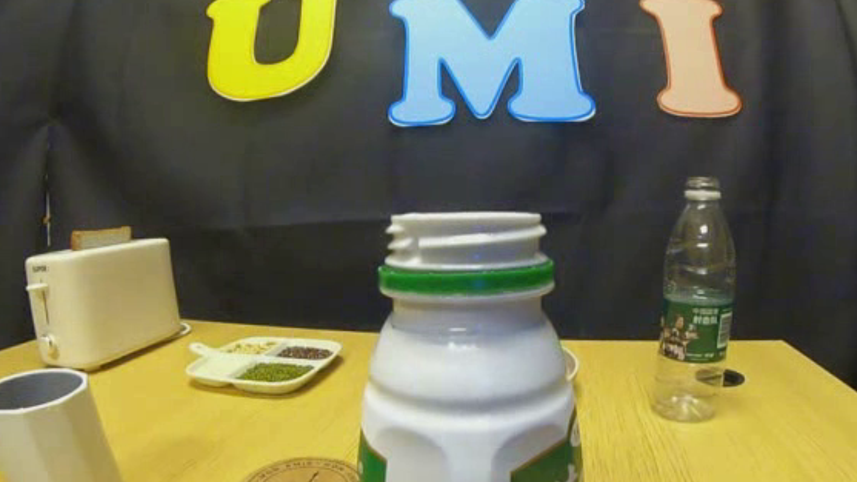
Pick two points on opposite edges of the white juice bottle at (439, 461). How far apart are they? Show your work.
True size ≈ 5.0 cm
Edges: (360, 461), (579, 461)
Size in the image = 579 − 360 = 219 px
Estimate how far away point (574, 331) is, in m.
0.848
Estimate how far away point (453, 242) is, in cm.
10.0
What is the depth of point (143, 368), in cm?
53.0
